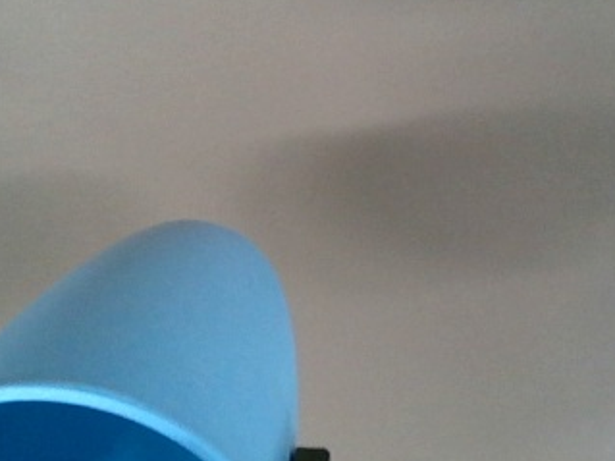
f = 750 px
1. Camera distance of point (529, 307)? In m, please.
0.372
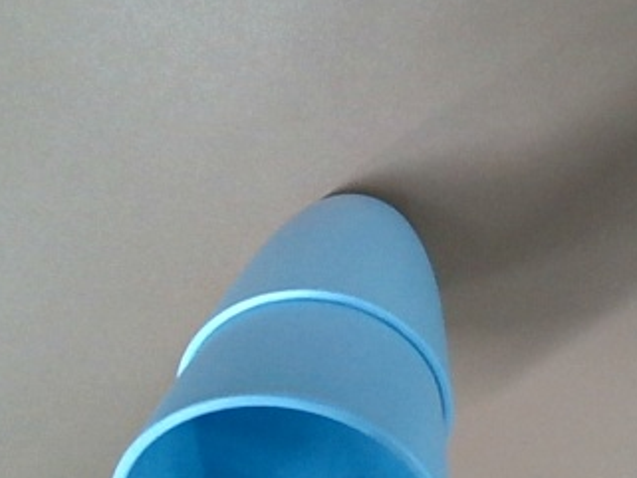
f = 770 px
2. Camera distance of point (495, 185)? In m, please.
0.287
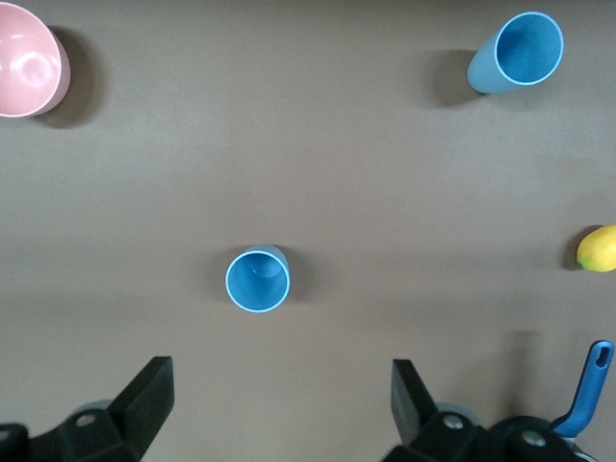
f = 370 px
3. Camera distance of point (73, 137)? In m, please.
0.526
